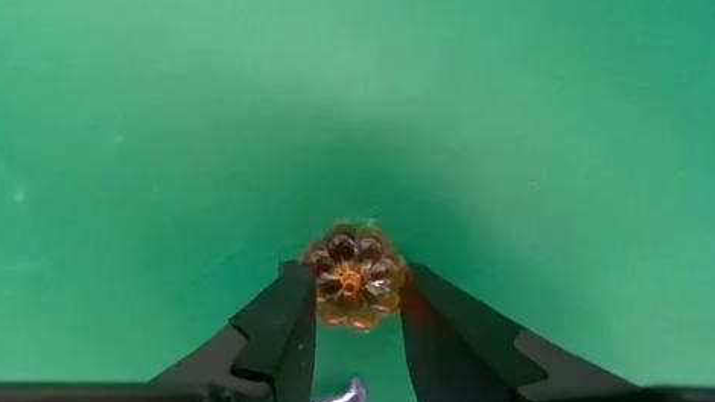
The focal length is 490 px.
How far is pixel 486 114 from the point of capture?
0.384 feet

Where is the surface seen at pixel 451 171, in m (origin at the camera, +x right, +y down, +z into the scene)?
(0.022, -0.007, 0.118)

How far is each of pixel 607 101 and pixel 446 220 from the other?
0.045m

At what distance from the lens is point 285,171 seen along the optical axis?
11.8 centimetres

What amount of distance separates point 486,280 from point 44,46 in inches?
4.76

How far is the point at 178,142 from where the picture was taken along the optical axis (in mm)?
116

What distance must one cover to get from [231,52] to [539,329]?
0.323 feet

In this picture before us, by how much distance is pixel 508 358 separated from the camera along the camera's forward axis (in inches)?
2.60

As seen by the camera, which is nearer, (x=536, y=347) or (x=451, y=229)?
(x=536, y=347)

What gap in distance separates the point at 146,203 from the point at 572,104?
0.103 meters

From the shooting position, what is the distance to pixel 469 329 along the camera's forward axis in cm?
7.4

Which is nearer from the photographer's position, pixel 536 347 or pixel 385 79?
pixel 536 347

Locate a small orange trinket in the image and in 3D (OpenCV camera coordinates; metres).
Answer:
[353,277], at (-0.001, 0.017, 0.109)

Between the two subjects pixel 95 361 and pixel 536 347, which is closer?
pixel 536 347

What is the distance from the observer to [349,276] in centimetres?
10.9

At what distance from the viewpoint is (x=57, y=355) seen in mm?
120

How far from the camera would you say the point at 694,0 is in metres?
0.115

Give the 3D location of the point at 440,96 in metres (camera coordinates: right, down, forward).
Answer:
(0.019, -0.024, 0.117)
